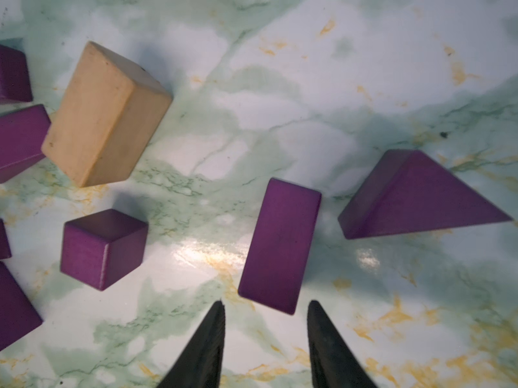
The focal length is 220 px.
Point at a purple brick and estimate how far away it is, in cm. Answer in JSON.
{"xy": [280, 245], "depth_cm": 11.2}
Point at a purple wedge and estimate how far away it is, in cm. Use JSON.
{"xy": [408, 197], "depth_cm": 8.4}
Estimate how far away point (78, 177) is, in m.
0.11
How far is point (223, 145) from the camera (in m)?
0.12
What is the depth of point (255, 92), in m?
0.12
